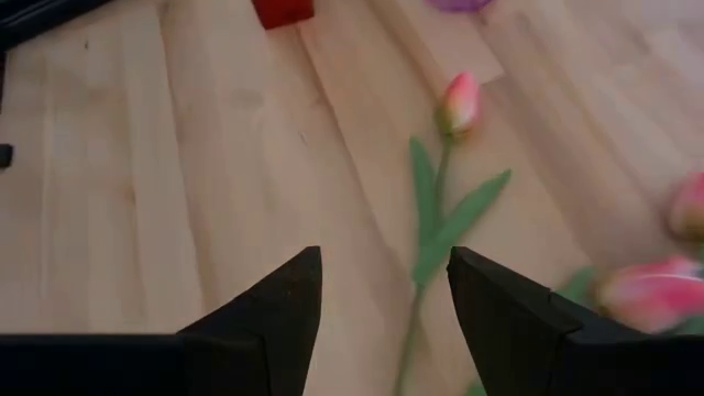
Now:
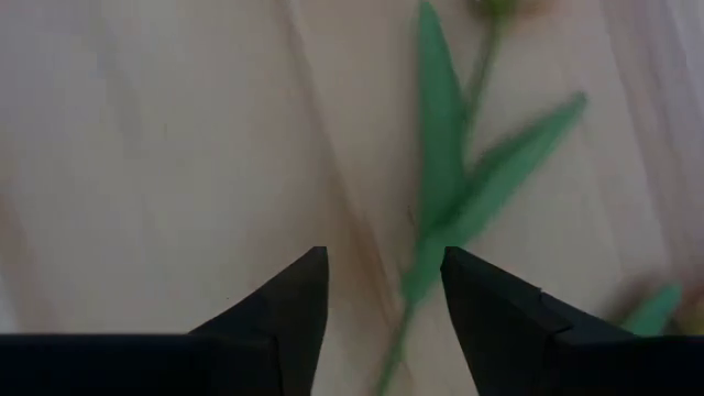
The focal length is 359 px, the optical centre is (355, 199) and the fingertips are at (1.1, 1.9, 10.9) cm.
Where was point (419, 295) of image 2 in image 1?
[426, 281]
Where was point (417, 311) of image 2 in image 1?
[426, 293]
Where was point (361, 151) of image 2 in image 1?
[387, 212]
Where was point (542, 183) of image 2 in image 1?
[494, 219]
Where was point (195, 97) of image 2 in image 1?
[302, 192]
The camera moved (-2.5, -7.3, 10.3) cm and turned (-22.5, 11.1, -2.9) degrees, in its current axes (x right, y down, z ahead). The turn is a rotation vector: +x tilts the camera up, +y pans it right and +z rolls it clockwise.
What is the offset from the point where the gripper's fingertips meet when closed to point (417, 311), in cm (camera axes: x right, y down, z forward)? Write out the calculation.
Same point in image 1: (426, 293)
Lens distortion: small
Corrected for the turn = (426, 293) rotated by (22.5, -11.1, 2.9) degrees = (353, 150)
Disparity in y = 150 - 311 = -161 px
Pixels from centre = 150 - 199 = -49 px
Depth = (focal length * move down - pixels from centre * move ahead) / disparity = (359 * (-7.3) - (-49) * 10.3) / (-161) = (-2620.7 - (-504.7)) / (-161) = -2116 / (-161) = 13.1 cm
Right of the camera = (x - centre x) * depth / focal length = (417 - 355) * 13.1 / 359 = 2.3 cm
Down from the camera = (y - centre y) * depth / focal length = (311 - 199) * 13.1 / 359 = 4.1 cm
From the fingertips = (right, down, depth) - fingertips = (2.3, 4.1, 13.1) - (1.1, 1.9, 10.9) = (1.2, 2.2, 2.2) cm
If I closed now, would that point be between the fingertips? no
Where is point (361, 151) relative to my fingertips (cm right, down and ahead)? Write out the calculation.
Same point in image 1: (387, 212)
Lens distortion: small
Corrected for the turn = (387, 212) rotated by (22.5, -11.1, 2.9) degrees = (319, 65)
Disparity in y = 65 - 151 = -86 px
Pixels from centre = 65 - 199 = -134 px
Depth = (focal length * move down - pixels from centre * move ahead) / disparity = (359 * (-7.3) - (-134) * 10.3) / (-86) = (-2620.7 - (-1380.2)) / (-86) = -1240.5 / (-86) = 14.4 cm
Right of the camera = (x - centre x) * depth / focal length = (361 - 355) * 14.4 / 359 = 0.2 cm
Down from the camera = (y - centre y) * depth / focal length = (151 - 199) * 14.4 / 359 = -1.9 cm
From the fingertips = (right, down, depth) - fingertips = (0.2, -1.9, 14.4) - (1.1, 1.9, 10.9) = (-0.9, -3.8, 3.5) cm
If I closed now, would that point be between the fingertips? no
